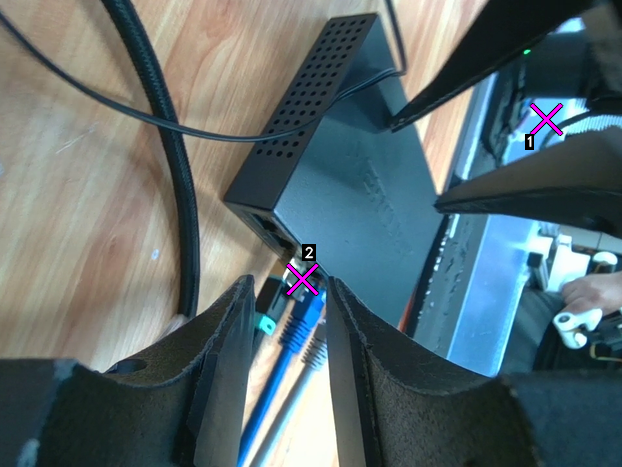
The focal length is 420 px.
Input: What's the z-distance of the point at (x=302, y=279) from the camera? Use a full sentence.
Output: The camera sees the point at (x=302, y=279) at a depth of 17.3 cm.
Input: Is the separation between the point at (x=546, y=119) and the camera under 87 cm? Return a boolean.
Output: true
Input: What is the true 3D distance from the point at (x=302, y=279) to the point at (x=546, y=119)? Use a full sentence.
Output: The point at (x=546, y=119) lies at a distance from the point at (x=302, y=279) of about 56.8 cm.
